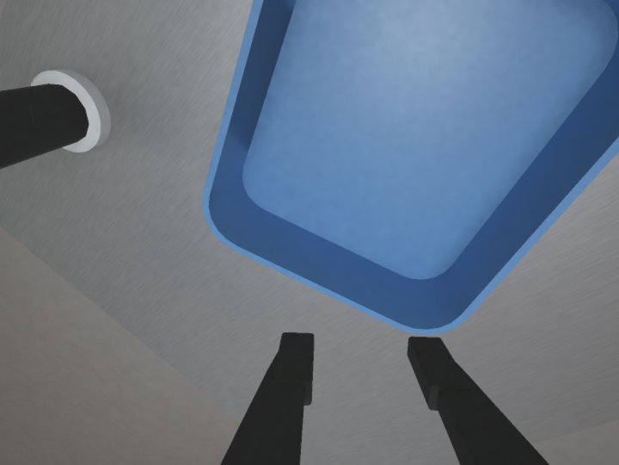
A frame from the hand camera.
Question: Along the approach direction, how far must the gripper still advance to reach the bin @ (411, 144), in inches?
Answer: 10.6 inches

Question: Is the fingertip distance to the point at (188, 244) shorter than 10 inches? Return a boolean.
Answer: false

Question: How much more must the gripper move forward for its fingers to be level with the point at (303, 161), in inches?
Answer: 11.6 inches

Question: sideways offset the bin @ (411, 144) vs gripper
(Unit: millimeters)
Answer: right by 74 millimeters

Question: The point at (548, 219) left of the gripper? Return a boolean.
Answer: false

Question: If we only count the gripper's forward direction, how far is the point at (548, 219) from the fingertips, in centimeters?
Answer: 17.8 centimeters

